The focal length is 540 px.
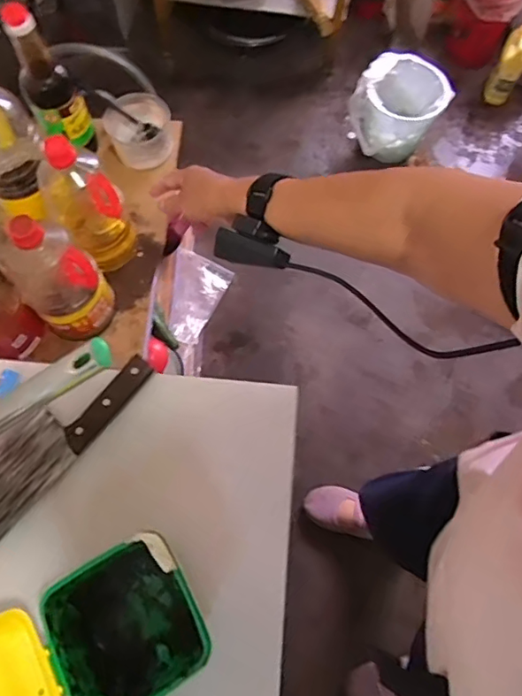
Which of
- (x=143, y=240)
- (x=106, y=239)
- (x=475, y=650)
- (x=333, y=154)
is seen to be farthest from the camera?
(x=333, y=154)

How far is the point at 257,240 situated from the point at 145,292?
363mm

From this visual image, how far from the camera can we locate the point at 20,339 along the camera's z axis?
716 millimetres

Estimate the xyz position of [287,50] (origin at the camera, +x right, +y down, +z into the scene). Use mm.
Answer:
(77, -887, 1506)

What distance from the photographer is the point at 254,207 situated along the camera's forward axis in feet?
1.629

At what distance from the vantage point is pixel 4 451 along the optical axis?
0.578 meters

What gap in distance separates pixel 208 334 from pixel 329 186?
97.5cm

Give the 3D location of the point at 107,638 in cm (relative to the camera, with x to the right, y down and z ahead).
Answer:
(-14.1, 26.1, 53.5)

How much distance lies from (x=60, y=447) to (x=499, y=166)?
4.607 feet

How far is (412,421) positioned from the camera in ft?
4.310

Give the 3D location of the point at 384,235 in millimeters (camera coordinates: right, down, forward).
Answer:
(95, -88, 409)

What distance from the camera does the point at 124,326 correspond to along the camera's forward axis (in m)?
0.787

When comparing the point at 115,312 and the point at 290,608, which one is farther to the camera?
the point at 290,608

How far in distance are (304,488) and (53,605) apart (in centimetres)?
80.4

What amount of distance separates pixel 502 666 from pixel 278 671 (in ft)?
0.959

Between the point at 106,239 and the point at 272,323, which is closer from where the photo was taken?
the point at 106,239

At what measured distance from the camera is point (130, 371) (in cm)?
57.8

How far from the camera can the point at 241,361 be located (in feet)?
4.390

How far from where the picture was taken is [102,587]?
0.541 metres

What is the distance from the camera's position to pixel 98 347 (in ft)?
1.478

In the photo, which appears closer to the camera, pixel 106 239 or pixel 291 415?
pixel 291 415

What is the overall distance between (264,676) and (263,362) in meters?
0.853

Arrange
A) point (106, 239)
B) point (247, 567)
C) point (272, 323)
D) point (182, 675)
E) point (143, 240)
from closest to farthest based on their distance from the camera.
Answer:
1. point (182, 675)
2. point (247, 567)
3. point (106, 239)
4. point (143, 240)
5. point (272, 323)
